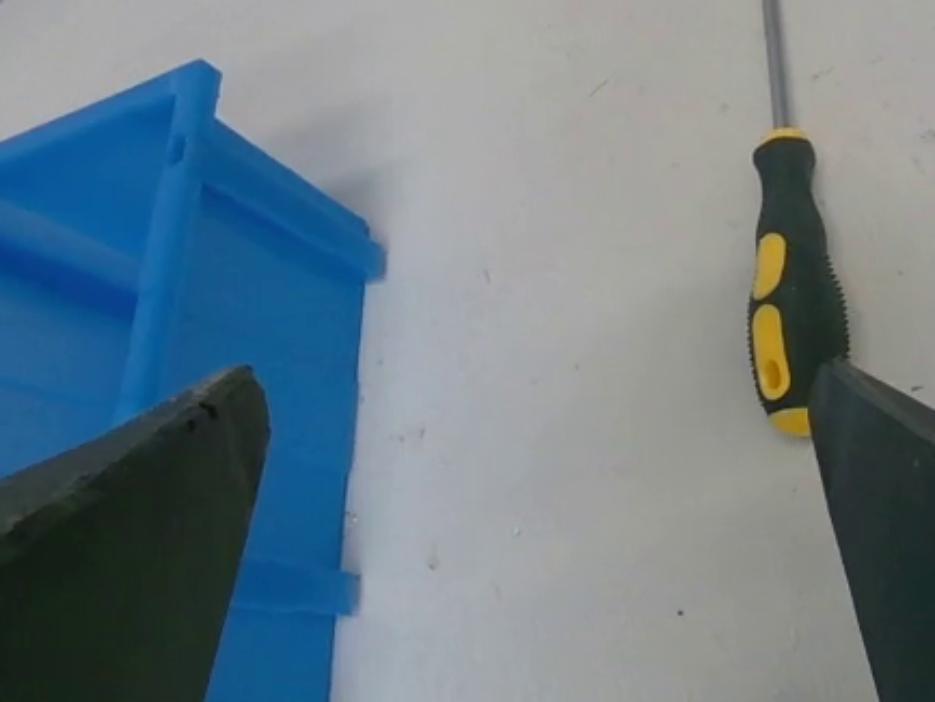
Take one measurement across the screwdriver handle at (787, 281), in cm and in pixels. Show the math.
Physical size ≈ 2.5 cm
Endpoints: (754, 281), (836, 281)
Size in the image = 836 - 754 = 82 px
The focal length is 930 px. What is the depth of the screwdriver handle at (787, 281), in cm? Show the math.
Distance = focal length * physical size / size in the image = 930 * 2.5 / 82 = 28.4 cm
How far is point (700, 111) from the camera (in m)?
0.354
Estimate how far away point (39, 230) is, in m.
0.413
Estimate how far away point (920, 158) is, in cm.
30.6
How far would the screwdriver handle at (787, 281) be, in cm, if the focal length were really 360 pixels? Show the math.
Distance = focal length * physical size / size in the image = 360 * 2.5 / 82 = 11.0 cm
